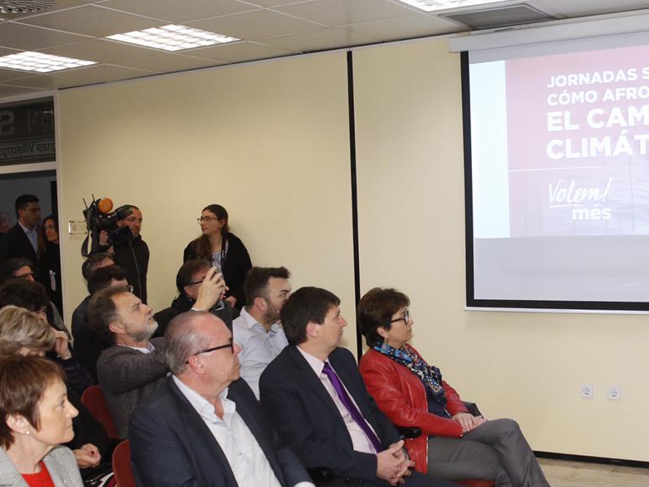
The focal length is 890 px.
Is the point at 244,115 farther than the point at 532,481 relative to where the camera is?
Yes

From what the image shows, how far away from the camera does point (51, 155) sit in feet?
28.1

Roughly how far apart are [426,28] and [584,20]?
3.46 feet

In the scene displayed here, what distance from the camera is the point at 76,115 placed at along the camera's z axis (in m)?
8.22

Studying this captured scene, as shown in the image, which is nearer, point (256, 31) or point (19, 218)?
point (256, 31)

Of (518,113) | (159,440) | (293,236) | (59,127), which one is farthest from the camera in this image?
(59,127)

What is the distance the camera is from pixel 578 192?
18.5ft

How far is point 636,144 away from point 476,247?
129cm

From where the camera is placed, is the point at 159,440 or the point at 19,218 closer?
the point at 159,440

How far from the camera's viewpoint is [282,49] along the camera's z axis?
21.9 feet

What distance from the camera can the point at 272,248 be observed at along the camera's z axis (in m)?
7.07

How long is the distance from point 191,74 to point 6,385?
5.43 m

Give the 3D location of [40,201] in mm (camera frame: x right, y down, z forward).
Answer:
(-2621, -385, 8693)

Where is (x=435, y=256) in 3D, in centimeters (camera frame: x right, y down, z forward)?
(78, 9, 625)

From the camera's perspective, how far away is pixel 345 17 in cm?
568

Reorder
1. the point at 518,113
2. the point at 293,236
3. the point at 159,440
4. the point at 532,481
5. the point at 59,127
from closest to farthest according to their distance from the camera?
the point at 159,440 < the point at 532,481 < the point at 518,113 < the point at 293,236 < the point at 59,127

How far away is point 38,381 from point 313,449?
46.4 inches

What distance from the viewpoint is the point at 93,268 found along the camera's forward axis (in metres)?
5.16

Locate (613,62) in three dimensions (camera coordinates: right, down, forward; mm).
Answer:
(1818, -1140, 5473)

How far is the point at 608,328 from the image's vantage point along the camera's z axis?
5.51 m

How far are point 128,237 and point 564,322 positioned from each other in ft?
11.8

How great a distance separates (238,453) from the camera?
2.90 meters

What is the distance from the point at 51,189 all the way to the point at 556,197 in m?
4.93
